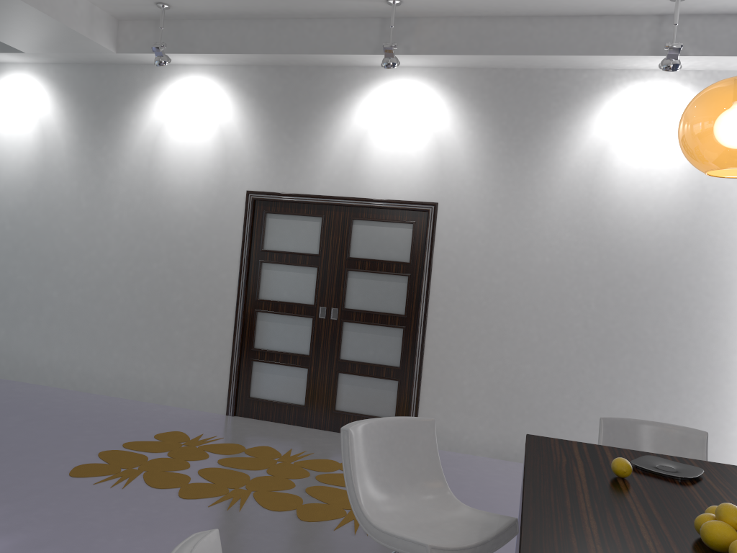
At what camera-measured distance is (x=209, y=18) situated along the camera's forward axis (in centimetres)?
557

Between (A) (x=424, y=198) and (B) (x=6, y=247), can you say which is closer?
(A) (x=424, y=198)

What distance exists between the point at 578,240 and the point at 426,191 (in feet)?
4.26

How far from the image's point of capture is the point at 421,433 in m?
2.82

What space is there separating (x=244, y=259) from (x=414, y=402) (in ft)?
6.51

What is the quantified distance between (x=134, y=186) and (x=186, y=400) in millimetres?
2095

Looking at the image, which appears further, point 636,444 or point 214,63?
point 214,63

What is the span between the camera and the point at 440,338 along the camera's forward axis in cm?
535

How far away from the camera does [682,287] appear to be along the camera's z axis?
4.89 m

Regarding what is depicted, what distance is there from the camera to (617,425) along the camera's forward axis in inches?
128

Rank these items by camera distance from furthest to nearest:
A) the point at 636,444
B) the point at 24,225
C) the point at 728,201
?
the point at 24,225 > the point at 728,201 > the point at 636,444

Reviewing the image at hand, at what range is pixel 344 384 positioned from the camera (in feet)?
18.4

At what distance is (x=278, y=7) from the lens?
5.20 meters

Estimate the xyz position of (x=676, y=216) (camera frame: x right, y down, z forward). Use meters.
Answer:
(2.37, -0.46, 4.91)

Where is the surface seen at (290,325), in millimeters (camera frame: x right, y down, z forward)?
(-702, 436, 5734)

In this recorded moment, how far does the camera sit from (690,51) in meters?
4.63

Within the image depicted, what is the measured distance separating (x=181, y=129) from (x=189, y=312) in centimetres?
172

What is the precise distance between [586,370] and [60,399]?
4.62m

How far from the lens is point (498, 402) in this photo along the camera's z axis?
17.1 feet

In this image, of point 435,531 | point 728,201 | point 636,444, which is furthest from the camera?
point 728,201

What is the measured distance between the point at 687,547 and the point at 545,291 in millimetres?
3556

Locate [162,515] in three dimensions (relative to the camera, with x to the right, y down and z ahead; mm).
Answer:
(-1124, 1304, 3478)

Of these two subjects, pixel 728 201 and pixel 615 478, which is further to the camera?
pixel 728 201
